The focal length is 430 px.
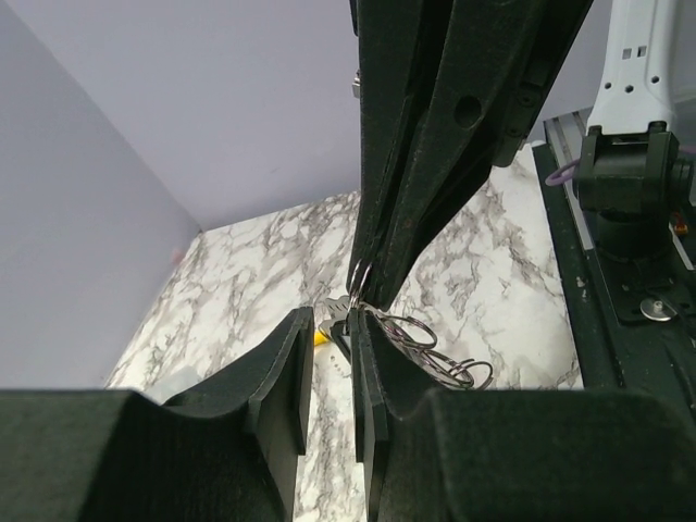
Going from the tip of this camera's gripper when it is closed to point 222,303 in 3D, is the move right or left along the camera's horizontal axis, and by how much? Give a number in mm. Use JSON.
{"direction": "left", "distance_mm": 212}

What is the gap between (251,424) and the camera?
69 mm

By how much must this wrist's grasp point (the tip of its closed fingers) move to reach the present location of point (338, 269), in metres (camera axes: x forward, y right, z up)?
(0.506, -0.013, 0.014)

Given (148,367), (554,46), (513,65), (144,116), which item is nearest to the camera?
(513,65)

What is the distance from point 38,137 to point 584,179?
79.4cm

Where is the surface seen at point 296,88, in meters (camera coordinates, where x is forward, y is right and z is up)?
(0.712, -0.093, 0.298)

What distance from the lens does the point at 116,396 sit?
3.6 centimetres

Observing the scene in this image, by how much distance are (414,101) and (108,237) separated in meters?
0.788

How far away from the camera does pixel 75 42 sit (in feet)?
2.344

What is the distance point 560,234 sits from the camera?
0.522 m

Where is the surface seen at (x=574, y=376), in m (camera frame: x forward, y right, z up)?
(0.395, 0.209, -0.103)

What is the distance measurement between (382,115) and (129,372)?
0.711m

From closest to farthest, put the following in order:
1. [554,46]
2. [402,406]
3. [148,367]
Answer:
[402,406]
[554,46]
[148,367]

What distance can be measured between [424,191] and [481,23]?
51mm

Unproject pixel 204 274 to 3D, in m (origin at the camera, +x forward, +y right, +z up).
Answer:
(0.818, -0.282, -0.016)

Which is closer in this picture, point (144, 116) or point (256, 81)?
point (256, 81)

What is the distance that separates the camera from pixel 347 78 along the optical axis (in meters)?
0.685

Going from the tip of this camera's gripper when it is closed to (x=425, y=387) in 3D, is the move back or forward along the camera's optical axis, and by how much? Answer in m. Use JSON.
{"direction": "back", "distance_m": 0.067}

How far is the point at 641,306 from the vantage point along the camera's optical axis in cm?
40.8

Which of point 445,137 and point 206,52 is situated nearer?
point 445,137

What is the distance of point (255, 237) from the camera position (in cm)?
83.5

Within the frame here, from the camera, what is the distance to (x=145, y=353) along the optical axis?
716 mm

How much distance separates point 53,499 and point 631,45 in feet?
1.524

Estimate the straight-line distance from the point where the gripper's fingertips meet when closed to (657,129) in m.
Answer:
0.357

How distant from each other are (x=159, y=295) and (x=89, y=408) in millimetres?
889

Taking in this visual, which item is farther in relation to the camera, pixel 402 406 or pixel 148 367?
pixel 148 367

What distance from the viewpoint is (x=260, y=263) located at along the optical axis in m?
0.762
